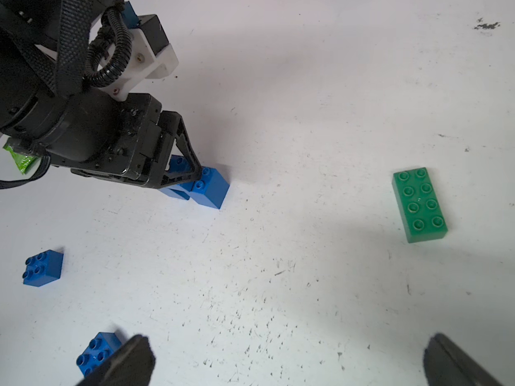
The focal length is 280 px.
Looking down the gripper's axis, how far ahead of the tips is the green oblong studded brick at (415, 195) (cm)?

17.5

need to line the fingers up with the small blue brick at (43, 266), which way, left or right?

left

For alignment with the green oblong studded brick at (415, 195), what lateral step should the arm take (cm)? Positive means right.

+12.0

